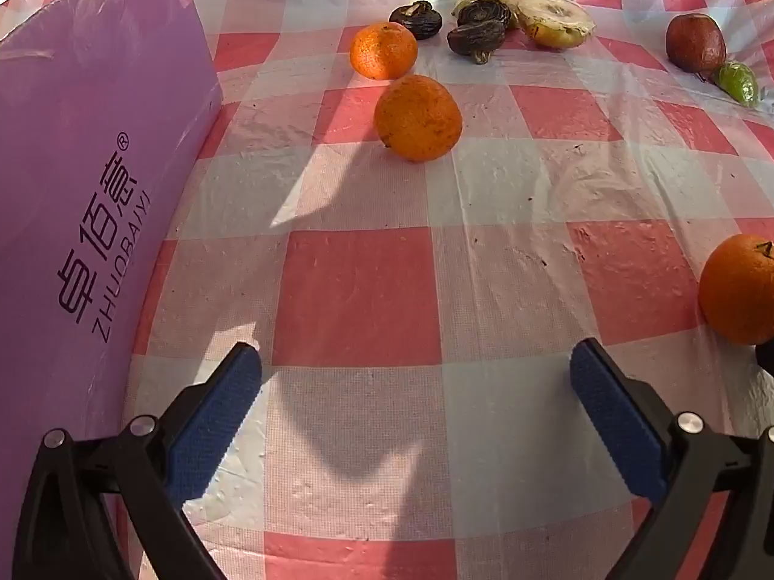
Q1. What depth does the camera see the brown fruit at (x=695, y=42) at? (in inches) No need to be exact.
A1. 9

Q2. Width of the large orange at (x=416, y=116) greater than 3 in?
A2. Nope

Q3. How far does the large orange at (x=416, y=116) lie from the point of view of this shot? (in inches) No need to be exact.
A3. 6

